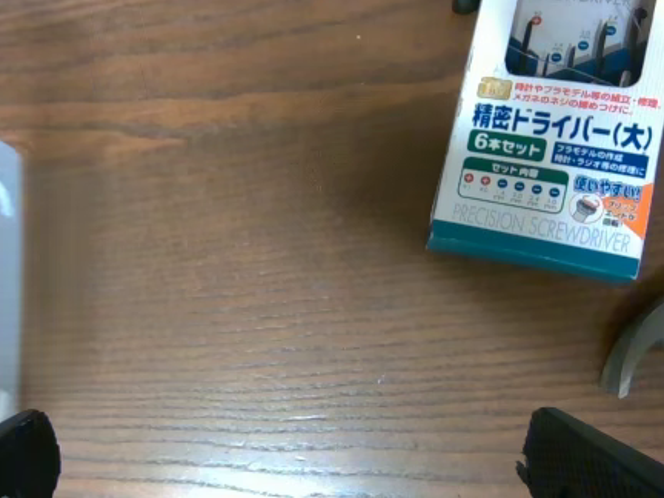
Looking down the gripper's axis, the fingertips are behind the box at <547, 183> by 11.5 cm.
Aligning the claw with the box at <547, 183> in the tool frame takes 10.1 cm right and 2.2 cm up.
